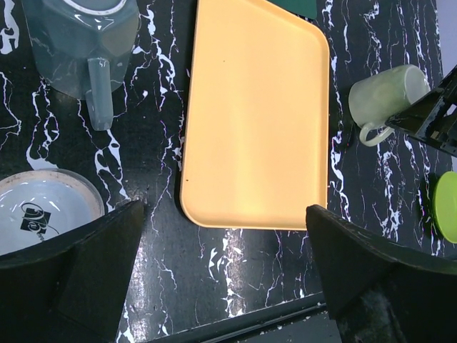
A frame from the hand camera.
Say how far the tool tip is from the yellow plastic tray seen at (254, 169). In centimeters, please. No need to be exact. -> 21 cm
The white handled cup seen at (389, 92) closer than 56 cm to the fingertips? True or false? -> True
How far does the dark grey mug seen at (81, 38) sit to either side of the jaws? In centimeters, please. No need to be exact. -> 10 cm left
how far ahead along the gripper direction is the dark grey mug seen at (81, 38)
In centimeters, please. No need to be exact. -> 10 cm
